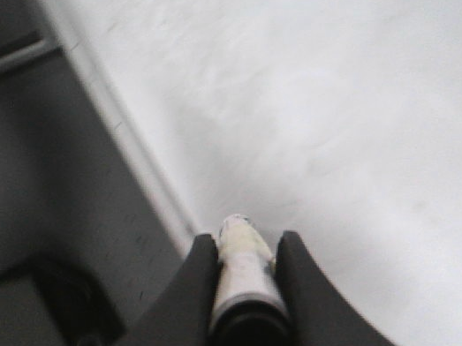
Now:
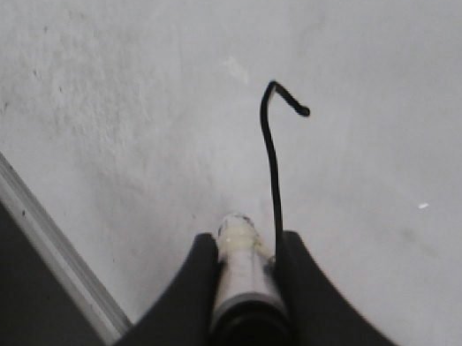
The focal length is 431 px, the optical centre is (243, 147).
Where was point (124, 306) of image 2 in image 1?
[190, 212]
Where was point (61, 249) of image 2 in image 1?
[146, 158]
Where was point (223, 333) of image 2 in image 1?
on the gripper
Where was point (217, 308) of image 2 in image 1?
on the gripper
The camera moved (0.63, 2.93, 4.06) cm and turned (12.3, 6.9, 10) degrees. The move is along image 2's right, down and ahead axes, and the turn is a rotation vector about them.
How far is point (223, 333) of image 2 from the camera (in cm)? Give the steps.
Same point in image 1: it moves with the camera, so can't triangulate
Estimated depth: about 7.7 cm
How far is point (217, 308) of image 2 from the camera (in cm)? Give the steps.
Same point in image 1: it moves with the camera, so can't triangulate
Estimated depth: about 8.1 cm
